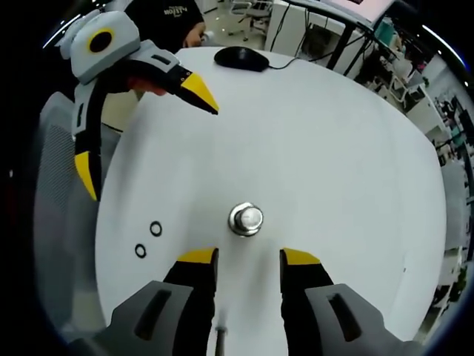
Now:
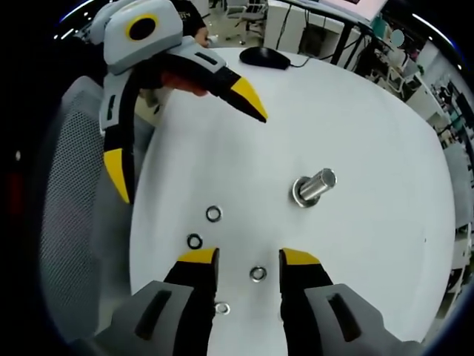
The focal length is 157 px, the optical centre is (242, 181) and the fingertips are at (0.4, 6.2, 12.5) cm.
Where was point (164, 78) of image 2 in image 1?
[130, 82]
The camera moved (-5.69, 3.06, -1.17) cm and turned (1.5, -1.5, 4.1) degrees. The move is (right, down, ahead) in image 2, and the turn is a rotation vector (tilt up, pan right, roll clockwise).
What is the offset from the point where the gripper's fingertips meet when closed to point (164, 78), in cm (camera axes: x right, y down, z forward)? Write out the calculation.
Same point in image 1: (130, 82)
Lens distortion: too large to triangulate
Estimated depth: about 14.9 cm
Right of the camera: about -9.9 cm
Down from the camera: about -13.1 cm
From the fingertips = (right, down, depth) - fingertips = (-9.9, -13.1, 14.9) - (0.4, 6.2, 12.5) = (-10.3, -19.3, 2.4) cm
Between the fingers? no
